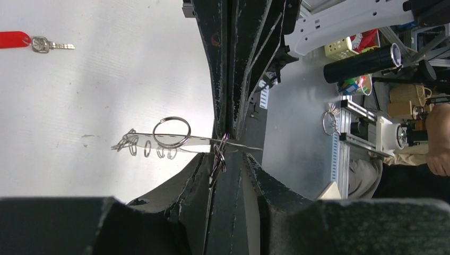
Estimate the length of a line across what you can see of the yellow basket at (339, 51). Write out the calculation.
Real span ≈ 8.3 cm
Edges: (326, 55), (351, 46)
Span in the image = √((351 − 326)² + (55 − 46)²) = 27 px
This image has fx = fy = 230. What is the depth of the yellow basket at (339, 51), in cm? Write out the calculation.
Depth = focal length × real span / span in the image = 230 × 8.3 / 27 = 70.7 cm
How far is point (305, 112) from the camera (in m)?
0.716
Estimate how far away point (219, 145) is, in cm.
14.2
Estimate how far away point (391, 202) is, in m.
0.033
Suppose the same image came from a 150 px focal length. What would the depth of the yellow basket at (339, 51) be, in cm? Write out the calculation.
Depth = focal length × real span / span in the image = 150 × 8.3 / 27 = 46.1 cm
